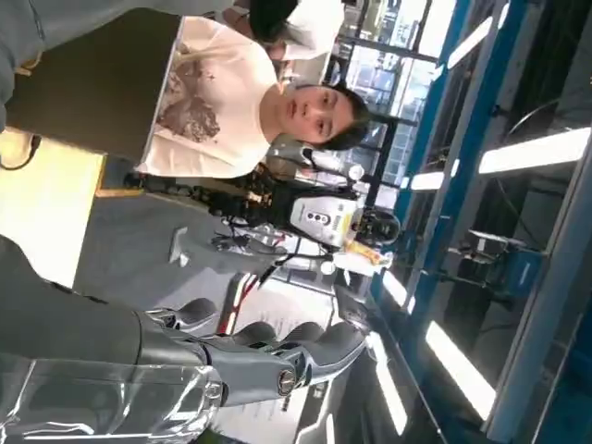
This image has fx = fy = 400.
Is pixel (574, 254) less than 430cm from the camera? Write 1 for yes and 0 for no. Answer: 1
Which is closer to the camera if you compare pixel (576, 48) and pixel (49, 258)? Answer: Pixel (49, 258).
Q: distance between pixel (574, 254) and pixel (199, 29)? Answer: 220.8cm.
Straight-line distance, pixel (166, 155) to pixel (49, 258)? Answer: 50.9cm.
In terms of distance from the camera, by what margin does pixel (166, 155) exceed pixel (55, 243)? Answer: 43.0cm.
Of pixel (199, 29) and pixel (123, 29), which is a longer way from the camera? Answer: Pixel (199, 29).
Measure pixel (576, 48) to pixel (123, 29), straight line. Answer: 372.3cm.
